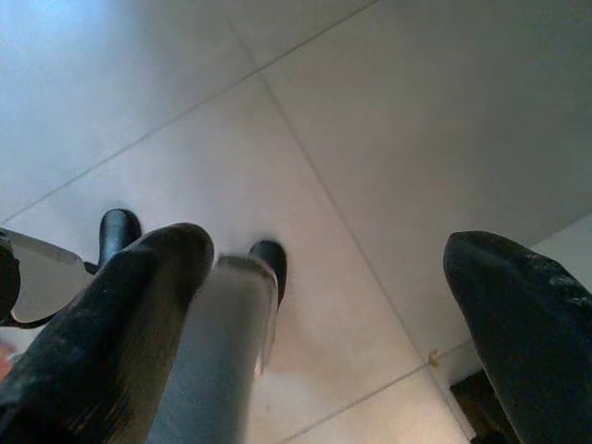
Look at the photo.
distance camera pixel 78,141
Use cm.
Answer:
63.8 centimeters
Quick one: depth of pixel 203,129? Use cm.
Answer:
63.2 centimeters
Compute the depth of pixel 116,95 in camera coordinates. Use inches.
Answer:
25.0 inches
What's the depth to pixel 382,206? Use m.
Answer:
0.637 meters
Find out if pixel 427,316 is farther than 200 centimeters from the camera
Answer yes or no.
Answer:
no
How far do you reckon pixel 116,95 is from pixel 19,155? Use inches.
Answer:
7.7 inches
